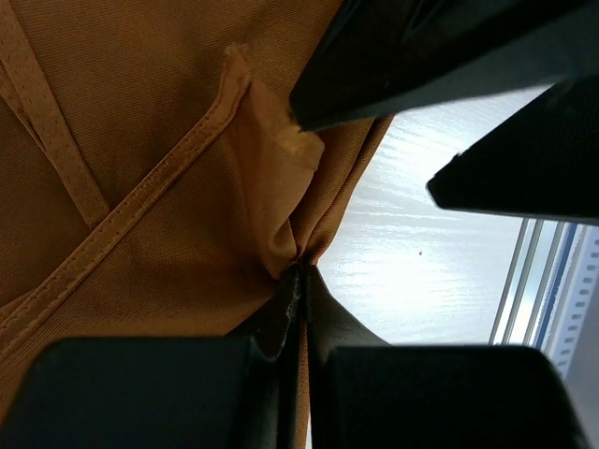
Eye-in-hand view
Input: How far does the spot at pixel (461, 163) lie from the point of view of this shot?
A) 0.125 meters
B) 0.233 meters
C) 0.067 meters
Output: A)
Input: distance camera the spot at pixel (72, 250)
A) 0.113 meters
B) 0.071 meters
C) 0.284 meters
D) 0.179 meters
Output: A)
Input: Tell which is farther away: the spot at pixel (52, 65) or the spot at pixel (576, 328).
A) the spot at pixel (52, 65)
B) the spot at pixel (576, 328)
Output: B)
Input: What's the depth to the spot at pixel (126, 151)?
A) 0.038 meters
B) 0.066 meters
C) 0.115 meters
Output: C)
